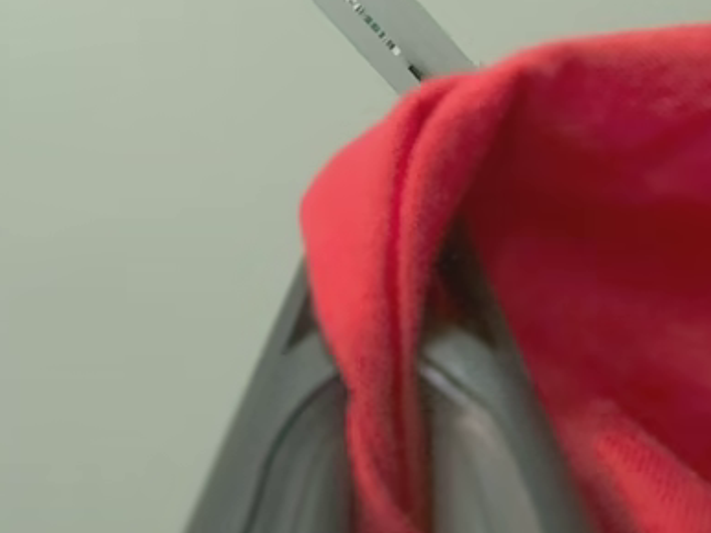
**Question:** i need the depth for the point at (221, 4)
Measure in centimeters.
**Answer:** Approximately 65.2 cm.

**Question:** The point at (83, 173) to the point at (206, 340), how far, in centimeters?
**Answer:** I'd say 13.1 cm.

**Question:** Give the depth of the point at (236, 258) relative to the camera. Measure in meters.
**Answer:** 0.601 m, roughly.

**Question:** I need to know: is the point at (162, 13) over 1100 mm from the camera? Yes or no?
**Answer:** no

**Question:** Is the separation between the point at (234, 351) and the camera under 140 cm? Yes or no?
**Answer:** yes

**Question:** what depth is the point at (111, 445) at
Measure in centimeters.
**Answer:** 52.9 cm or so.

